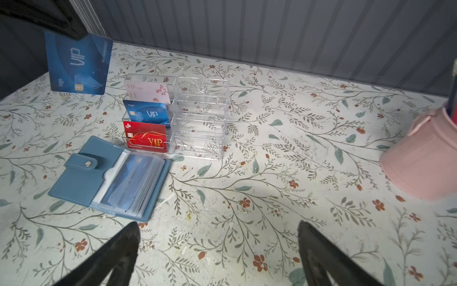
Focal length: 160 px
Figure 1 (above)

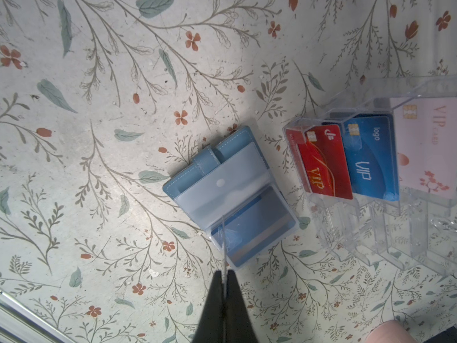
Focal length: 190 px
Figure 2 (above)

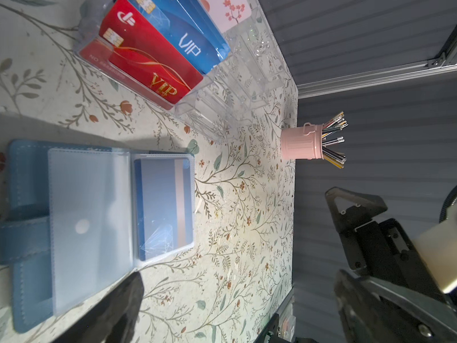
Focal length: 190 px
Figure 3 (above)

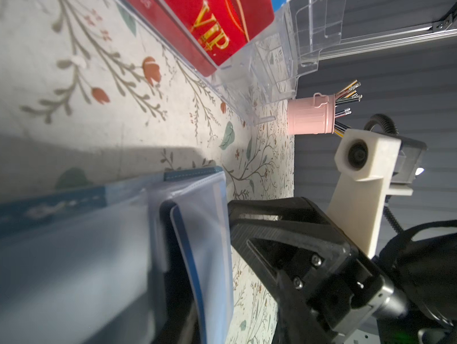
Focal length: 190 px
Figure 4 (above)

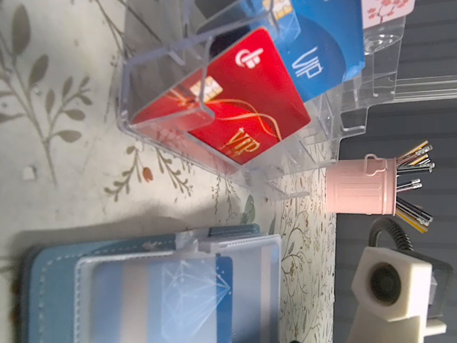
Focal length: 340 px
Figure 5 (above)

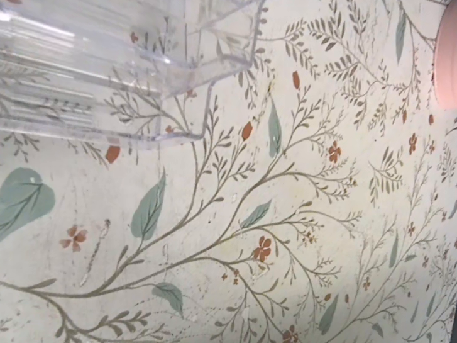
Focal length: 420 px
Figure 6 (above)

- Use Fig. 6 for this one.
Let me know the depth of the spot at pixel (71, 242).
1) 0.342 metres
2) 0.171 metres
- 2)
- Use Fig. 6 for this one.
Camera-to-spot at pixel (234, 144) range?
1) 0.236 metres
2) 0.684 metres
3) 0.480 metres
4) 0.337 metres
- 1)
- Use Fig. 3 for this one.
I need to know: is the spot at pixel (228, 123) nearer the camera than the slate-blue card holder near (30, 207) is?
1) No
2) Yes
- 1)
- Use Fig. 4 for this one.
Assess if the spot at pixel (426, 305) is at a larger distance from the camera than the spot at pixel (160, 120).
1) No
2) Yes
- 2)
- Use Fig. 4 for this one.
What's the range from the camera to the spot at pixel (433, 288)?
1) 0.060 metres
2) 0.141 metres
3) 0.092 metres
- 2)
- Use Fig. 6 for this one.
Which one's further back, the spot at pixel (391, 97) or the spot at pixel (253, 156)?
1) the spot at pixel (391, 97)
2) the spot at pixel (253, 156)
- 1)
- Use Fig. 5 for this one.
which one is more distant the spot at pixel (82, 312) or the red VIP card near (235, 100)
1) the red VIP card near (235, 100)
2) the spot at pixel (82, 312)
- 1)
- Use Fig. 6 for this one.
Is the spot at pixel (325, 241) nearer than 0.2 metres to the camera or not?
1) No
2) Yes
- 1)
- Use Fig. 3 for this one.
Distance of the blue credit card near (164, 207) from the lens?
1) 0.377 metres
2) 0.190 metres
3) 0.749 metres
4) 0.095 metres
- 2)
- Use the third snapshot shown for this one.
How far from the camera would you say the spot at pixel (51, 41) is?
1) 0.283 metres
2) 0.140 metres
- 2)
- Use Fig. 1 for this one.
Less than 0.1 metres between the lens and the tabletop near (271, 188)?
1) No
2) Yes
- 1)
